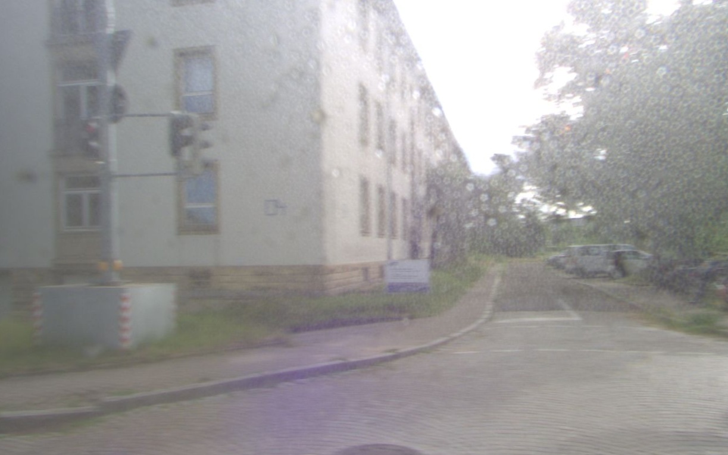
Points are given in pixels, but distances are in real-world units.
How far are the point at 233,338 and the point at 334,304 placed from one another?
18.9 ft

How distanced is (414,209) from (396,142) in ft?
18.9

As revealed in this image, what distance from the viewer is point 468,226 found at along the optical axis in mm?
35416

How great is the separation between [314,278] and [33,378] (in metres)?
10.9

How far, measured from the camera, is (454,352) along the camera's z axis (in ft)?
31.0

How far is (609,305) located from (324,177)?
9.09 metres

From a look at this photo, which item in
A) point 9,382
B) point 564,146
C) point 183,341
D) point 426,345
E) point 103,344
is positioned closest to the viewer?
point 9,382

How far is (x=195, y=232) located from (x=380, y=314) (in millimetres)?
7815

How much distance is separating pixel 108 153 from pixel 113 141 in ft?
0.62

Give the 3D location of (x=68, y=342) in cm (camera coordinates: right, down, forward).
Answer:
(-418, 158, 839)

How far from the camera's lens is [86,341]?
8363 mm

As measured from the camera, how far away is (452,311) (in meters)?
15.4

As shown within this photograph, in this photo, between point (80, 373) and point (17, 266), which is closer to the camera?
point (80, 373)

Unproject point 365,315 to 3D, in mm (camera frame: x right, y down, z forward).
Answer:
(62, 2045, 14037)

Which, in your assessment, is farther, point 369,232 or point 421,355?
point 369,232

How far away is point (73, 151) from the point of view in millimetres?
19945

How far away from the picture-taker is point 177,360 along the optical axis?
326 inches

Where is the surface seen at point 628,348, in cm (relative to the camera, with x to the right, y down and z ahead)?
(421, 185, 906)

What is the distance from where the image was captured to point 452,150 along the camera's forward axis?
193ft

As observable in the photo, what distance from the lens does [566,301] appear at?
17548 millimetres

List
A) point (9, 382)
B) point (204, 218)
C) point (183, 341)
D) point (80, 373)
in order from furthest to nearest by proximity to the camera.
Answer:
point (204, 218), point (183, 341), point (80, 373), point (9, 382)

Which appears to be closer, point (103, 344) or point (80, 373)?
point (80, 373)

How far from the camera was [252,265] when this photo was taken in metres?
18.4
